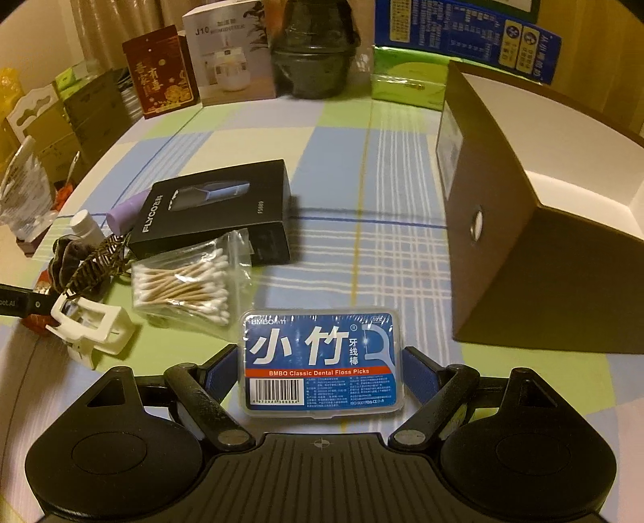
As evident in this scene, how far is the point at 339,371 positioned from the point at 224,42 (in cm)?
47.7

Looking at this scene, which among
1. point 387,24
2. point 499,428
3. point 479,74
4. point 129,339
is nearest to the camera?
point 499,428

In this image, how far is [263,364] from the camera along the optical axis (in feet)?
0.411

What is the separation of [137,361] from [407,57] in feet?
1.562

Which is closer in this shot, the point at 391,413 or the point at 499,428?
the point at 499,428

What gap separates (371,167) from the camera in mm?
298

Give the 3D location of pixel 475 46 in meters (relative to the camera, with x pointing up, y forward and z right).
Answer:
(0.324, 0.283, 0.216)

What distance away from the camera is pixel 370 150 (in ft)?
1.045

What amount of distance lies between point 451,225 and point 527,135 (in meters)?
0.181

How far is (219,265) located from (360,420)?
0.129 meters

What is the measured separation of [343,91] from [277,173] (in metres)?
0.312

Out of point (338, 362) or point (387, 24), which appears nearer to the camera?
point (338, 362)

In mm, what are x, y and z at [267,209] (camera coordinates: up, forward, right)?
(48, 203, -36)

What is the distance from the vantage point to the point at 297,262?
0.230 metres

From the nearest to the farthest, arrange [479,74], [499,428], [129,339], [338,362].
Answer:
[499,428]
[338,362]
[129,339]
[479,74]

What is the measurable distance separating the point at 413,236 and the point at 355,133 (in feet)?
0.595

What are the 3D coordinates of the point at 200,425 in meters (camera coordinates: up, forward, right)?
(-0.035, 0.062, -0.028)

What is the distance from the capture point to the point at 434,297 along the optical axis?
0.676 ft

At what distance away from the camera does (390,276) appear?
0.219m

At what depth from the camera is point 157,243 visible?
19.9cm

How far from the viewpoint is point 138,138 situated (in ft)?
1.286

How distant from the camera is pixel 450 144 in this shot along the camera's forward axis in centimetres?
23.3

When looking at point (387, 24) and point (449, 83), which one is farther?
point (387, 24)
